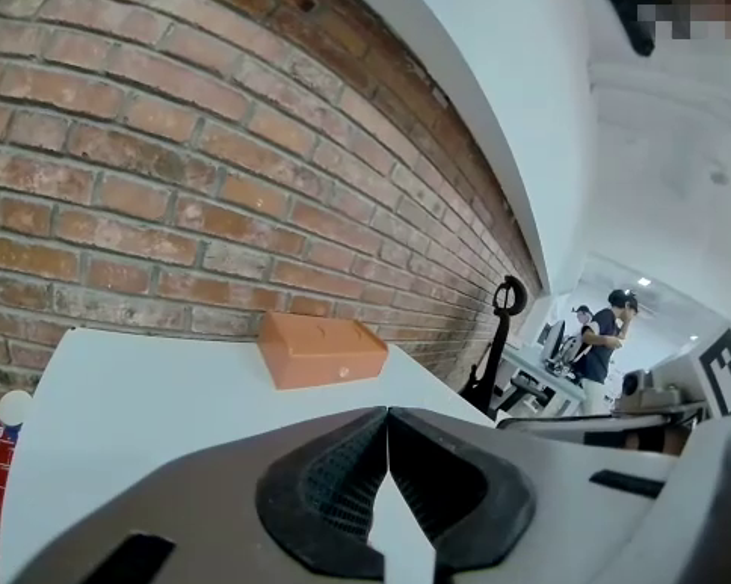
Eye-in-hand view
What is the distance between the camera and point (352, 293)? Round it. Don't use digits.
Fifty-six centimetres
Note to self: check how much farther point (520, 237) is from the camera than point (313, 109). Round it. Don't use digits.
Eighty-one centimetres
How far away does point (233, 427) sit from the point where this was shot? Round it. Don't use digits.
Twenty-five centimetres
does point (342, 390) sit closer to the lens than point (186, 205) does
True or false?
False
